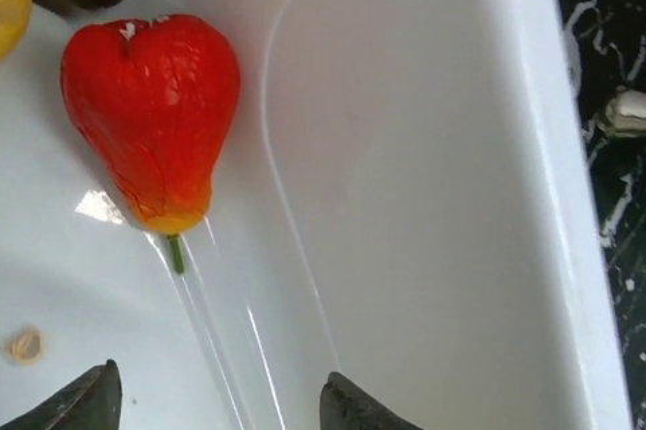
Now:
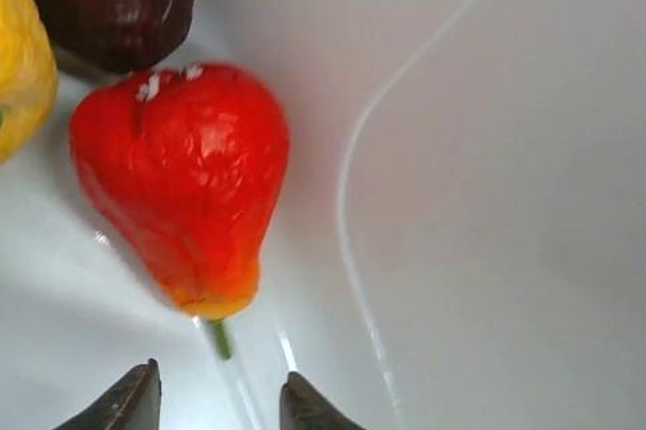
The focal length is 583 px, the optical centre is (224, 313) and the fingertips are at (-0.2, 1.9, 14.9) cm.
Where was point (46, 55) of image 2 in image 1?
out of view
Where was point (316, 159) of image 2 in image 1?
[249, 91]
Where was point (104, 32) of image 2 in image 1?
out of view
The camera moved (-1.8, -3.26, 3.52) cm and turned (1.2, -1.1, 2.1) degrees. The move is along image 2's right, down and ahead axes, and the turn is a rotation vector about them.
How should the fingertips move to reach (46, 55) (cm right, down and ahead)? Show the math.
Same point in image 1: out of view, so can't triangulate
Depth by eye: about 14.3 cm
Right of the camera = (x - centre x) * depth / focal length = (46 - 224) * 14.3 / 583 = -4.4 cm
Down from the camera = (y - centre y) * depth / focal length = (55 - 313) * 14.3 / 583 = -6.3 cm
From the fingertips = (right, down, depth) - fingertips = (-4.4, -6.3, 14.3) - (-0.2, 1.9, 14.9) = (-4.2, -8.2, -0.6) cm
Between the fingers? no
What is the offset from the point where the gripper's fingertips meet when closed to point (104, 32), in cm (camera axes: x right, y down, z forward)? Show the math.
Same point in image 1: out of view, so can't triangulate
Depth by eye: about 15.1 cm
Right of the camera = (x - centre x) * depth / focal length = (104 - 224) * 15.1 / 583 = -3.1 cm
Down from the camera = (y - centre y) * depth / focal length = (32 - 313) * 15.1 / 583 = -7.3 cm
From the fingertips = (right, down, depth) - fingertips = (-3.1, -7.3, 15.1) - (-0.2, 1.9, 14.9) = (-2.9, -9.2, 0.2) cm
Between the fingers? no
